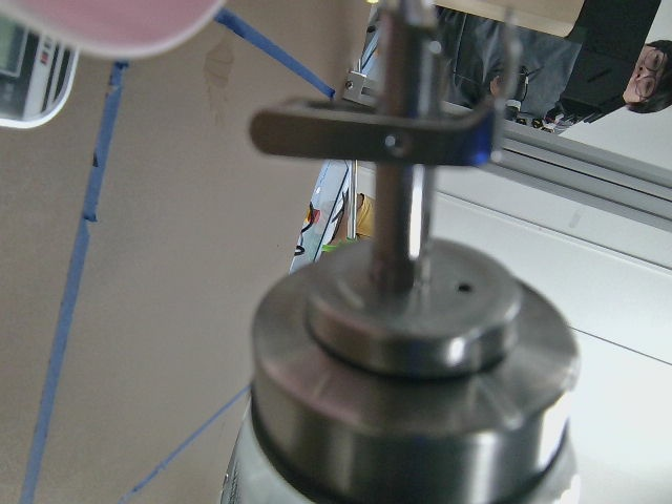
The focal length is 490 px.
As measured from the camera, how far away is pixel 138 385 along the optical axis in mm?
371

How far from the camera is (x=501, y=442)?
0.344ft

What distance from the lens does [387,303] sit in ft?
0.395

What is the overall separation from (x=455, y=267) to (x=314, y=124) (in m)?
0.056

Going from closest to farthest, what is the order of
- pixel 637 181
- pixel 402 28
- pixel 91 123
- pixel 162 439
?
pixel 402 28 → pixel 91 123 → pixel 162 439 → pixel 637 181

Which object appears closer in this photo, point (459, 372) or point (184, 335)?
point (459, 372)

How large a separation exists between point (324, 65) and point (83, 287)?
1.134 feet

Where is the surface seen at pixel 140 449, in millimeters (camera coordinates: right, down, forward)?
(-169, 171, 415)

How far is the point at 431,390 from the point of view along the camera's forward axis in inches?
4.37

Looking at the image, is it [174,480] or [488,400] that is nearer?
[488,400]

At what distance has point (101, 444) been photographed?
1.150 ft

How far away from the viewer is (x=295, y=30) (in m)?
0.419

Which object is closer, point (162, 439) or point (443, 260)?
point (443, 260)

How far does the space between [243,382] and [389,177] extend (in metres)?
0.572

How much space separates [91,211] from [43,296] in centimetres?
4.9

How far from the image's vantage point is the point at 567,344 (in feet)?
0.408

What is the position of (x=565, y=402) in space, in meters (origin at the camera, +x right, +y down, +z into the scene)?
(0.054, 0.036, 0.116)

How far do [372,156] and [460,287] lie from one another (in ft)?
0.142

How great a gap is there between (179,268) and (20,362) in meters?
0.136

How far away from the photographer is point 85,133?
0.233 meters

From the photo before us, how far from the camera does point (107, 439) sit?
356 mm

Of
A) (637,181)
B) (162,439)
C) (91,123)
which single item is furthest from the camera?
(637,181)

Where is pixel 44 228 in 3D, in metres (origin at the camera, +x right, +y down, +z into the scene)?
(-0.139, -0.010, 0.229)
